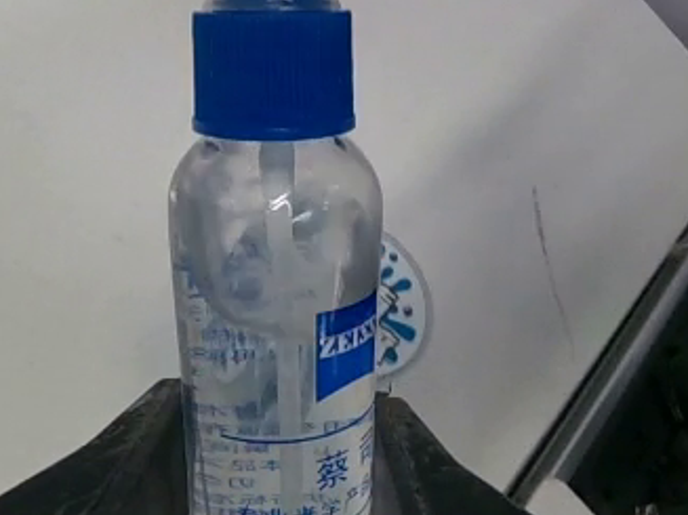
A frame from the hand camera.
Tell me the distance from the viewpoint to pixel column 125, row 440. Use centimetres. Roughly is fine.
approx. 11 cm

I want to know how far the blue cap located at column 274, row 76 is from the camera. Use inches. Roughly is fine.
approx. 4 in

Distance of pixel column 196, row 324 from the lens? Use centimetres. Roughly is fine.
approx. 12 cm

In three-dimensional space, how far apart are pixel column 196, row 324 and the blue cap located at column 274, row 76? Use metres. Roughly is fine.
approx. 0.04 m

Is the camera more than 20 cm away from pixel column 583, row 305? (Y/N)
Y

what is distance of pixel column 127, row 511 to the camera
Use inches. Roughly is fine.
approx. 4 in

